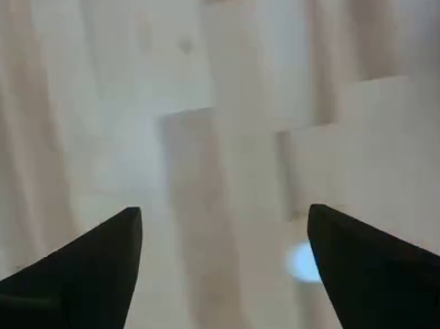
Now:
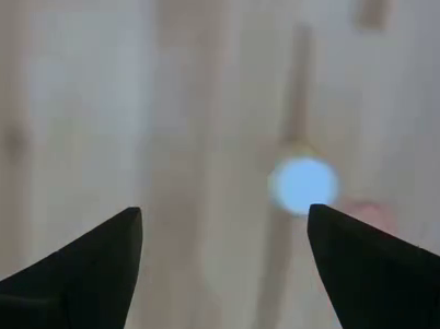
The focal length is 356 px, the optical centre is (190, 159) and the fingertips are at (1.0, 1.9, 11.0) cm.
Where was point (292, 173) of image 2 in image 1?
[301, 255]
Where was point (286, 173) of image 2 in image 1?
[298, 253]
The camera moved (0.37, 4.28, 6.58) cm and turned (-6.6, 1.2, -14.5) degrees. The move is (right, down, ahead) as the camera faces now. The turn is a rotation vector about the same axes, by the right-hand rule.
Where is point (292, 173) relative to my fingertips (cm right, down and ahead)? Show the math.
In image 1: (301, 255)
Lens distortion: small
Without the rotation = (301, 255) rotated by (6.6, -1.2, 14.5) degrees = (268, 235)
Disparity in y = 235 - 173 = 62 px
Pixels from centre = 235 - 159 = 76 px
Depth = (focal length * move down - pixels from centre * move ahead) / disparity = (356 * 4.28 - 76 * 6.58) / 62 = (1523.68 - 500.08) / 62 = 1023.6 / 62 = 16.5 cm
Right of the camera = (x - centre x) * depth / focal length = (292 - 190) * 16.5 / 356 = 4.7 cm
Down from the camera = (y - centre y) * depth / focal length = (173 - 159) * 16.5 / 356 = 0.6 cm
Offset = (right, down, depth) - fingertips = (4.7, 0.6, 16.5) - (1.0, 1.9, 11.0) = (3.7, -1.3, 5.5) cm
Between the fingers? no
